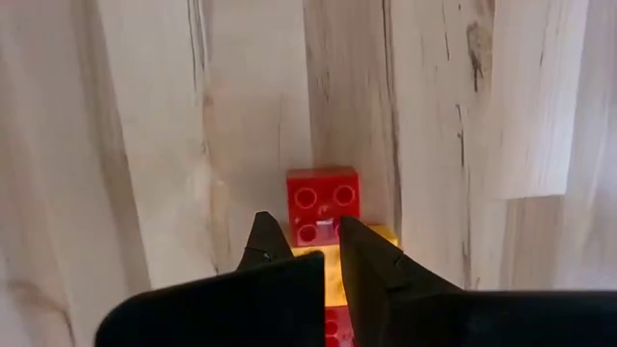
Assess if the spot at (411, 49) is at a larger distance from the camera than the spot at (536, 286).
no

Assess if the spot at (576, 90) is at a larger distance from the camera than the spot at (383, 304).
yes

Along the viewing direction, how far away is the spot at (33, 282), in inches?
6.2

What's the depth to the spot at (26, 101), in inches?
5.5

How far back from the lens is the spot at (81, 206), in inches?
5.9

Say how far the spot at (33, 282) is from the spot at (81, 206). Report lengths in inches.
2.0

